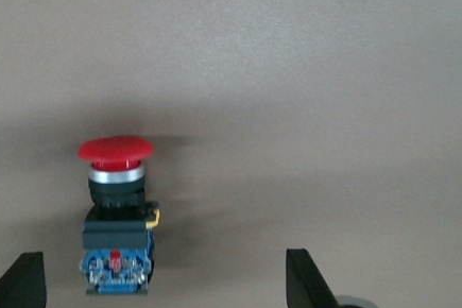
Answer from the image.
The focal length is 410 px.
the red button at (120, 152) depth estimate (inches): 8.3
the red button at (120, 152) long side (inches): 1.5
